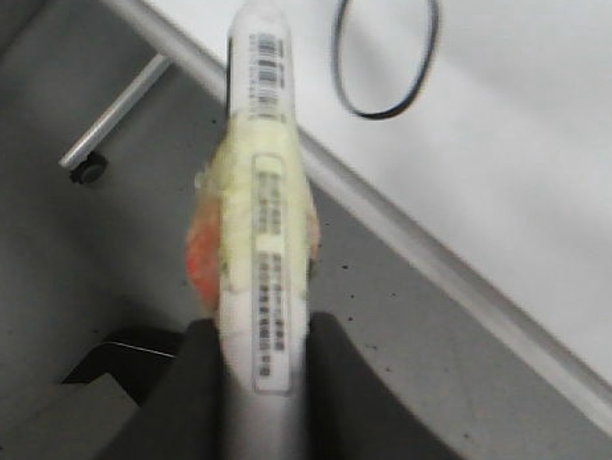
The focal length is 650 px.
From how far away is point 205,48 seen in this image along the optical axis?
28.1 cm

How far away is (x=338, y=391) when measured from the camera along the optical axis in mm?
90

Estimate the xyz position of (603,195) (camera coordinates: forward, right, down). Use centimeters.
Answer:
(18.6, 8.2, -1.0)

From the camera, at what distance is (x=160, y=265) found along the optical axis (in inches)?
45.08

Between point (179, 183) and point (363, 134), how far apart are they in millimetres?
950

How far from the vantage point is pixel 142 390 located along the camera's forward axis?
987 mm

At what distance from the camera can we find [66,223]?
119.3cm

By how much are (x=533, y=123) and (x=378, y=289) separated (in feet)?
2.922

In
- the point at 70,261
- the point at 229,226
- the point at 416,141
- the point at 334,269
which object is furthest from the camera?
the point at 70,261

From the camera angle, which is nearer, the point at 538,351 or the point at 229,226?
the point at 229,226

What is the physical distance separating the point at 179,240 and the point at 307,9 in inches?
37.63

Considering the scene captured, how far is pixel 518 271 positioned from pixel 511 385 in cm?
84.4

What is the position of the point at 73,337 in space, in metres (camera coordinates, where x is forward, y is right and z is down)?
(1.158, -0.417, 0.192)

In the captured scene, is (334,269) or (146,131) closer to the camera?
(334,269)

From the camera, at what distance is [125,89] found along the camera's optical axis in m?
1.199

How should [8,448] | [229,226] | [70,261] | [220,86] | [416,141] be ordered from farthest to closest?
[70,261], [8,448], [220,86], [416,141], [229,226]

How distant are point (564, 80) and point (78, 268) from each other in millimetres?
1118

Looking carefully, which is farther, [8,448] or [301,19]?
[8,448]

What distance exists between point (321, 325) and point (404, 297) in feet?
3.160

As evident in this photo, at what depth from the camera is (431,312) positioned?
1047mm

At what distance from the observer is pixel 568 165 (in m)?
0.187

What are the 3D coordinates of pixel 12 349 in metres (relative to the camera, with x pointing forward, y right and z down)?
(1.178, -0.537, 0.218)

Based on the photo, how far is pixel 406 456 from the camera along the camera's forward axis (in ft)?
0.247
